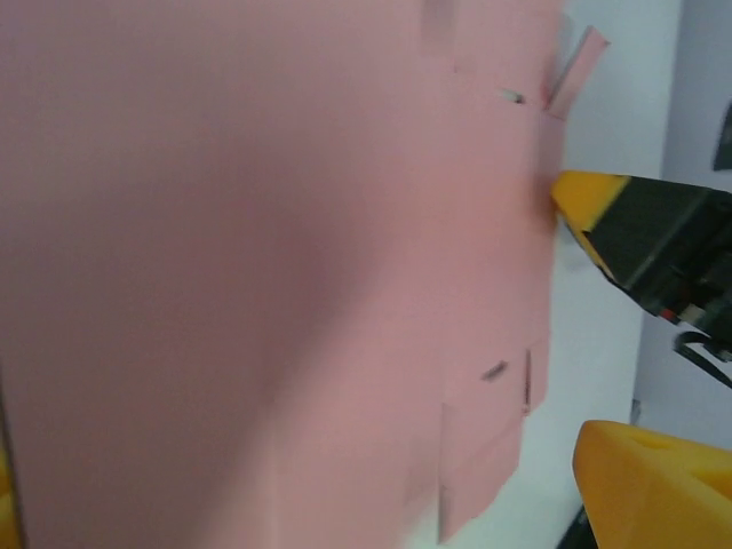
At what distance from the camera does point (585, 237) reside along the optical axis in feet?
0.792

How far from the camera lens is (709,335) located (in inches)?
9.45

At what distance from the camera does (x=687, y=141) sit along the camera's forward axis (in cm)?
57.5

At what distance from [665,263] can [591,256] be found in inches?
1.36

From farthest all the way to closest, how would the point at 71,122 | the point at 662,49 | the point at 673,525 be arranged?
1. the point at 662,49
2. the point at 71,122
3. the point at 673,525

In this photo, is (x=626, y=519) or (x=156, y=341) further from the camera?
(x=156, y=341)

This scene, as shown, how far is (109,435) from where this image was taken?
80mm

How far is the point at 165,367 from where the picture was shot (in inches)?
4.25

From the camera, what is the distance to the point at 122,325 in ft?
0.328

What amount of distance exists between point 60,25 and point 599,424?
12.9cm

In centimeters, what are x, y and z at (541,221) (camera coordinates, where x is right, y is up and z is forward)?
(11.3, 3.3, 28.1)

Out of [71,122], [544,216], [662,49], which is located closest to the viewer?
[71,122]

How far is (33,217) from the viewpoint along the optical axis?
0.281 ft

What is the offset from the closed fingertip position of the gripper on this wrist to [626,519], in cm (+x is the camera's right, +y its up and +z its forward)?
(4.4, -0.8, -1.6)

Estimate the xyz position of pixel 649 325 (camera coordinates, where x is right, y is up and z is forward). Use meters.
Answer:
(0.398, -0.070, 0.617)

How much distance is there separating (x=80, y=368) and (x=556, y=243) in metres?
0.292

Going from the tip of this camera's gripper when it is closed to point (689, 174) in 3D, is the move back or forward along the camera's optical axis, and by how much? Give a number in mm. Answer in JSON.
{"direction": "forward", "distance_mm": 487}

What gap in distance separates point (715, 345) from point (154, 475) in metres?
0.283

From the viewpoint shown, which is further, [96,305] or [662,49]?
[662,49]

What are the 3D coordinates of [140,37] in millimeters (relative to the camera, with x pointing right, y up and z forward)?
(-48, 51, 96)

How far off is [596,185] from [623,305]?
28.7cm

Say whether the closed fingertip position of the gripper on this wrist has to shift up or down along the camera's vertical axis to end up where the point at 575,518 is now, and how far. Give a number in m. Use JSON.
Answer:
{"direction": "down", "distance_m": 0.216}

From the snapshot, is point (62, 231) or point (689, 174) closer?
point (62, 231)

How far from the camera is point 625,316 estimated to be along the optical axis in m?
0.484

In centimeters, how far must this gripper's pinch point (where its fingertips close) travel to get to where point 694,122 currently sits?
67.9

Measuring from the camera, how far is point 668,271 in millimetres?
227

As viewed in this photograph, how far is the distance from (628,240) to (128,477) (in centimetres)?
24.0
